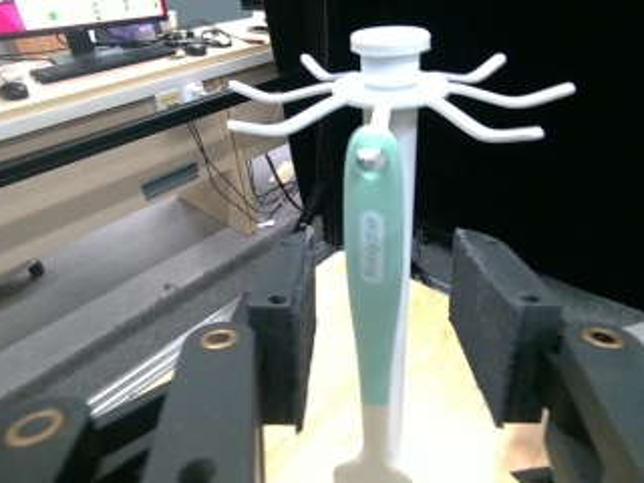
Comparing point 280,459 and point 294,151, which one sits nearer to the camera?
point 280,459

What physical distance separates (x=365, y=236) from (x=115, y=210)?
1527mm

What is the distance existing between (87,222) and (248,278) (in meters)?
0.580

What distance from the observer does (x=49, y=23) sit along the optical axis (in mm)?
1447

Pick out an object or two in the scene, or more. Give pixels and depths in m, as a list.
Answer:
- mint-green handle (377,250): 0.129 m

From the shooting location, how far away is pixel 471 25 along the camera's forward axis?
1.172 meters

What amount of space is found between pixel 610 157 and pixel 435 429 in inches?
40.22

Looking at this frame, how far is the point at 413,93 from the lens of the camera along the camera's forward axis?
14.0 cm

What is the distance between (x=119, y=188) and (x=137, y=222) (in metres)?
0.675

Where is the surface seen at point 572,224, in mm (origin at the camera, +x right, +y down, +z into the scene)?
(773, -53, 1309)

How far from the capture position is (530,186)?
1.327 metres

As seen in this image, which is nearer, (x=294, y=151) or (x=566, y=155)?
(x=566, y=155)

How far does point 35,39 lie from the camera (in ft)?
5.412

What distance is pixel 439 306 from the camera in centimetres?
63.6

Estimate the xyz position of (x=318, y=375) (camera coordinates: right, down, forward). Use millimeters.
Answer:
(-3, 171, 559)

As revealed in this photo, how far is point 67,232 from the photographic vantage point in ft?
4.558

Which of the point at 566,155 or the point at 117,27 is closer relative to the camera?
the point at 566,155

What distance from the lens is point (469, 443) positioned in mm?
465
